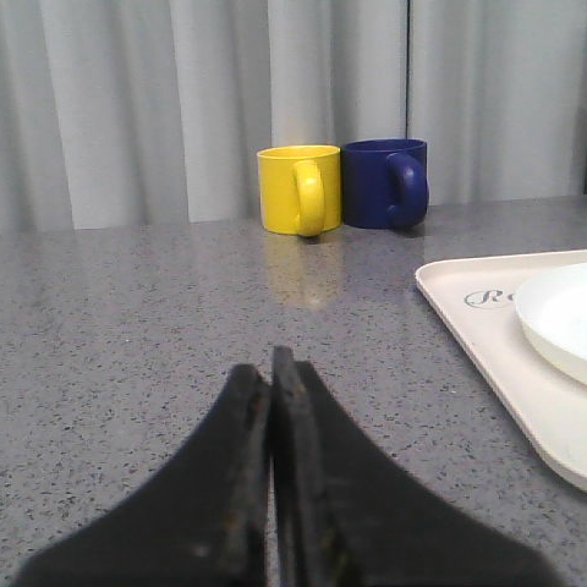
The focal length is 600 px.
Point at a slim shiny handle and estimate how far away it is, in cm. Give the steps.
Pixel: (310, 220)
Opposite edges: (307, 160), (311, 235)
Size in the image = √((311 - 307)² + (235 - 160)²) = 75 px
True size ≈ 7.4 cm
Distance from the camera = focal length × true size / size in the image = 600 × 7.4 / 75 = 59.2 cm
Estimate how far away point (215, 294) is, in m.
0.471
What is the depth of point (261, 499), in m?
0.088
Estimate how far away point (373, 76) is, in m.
0.655
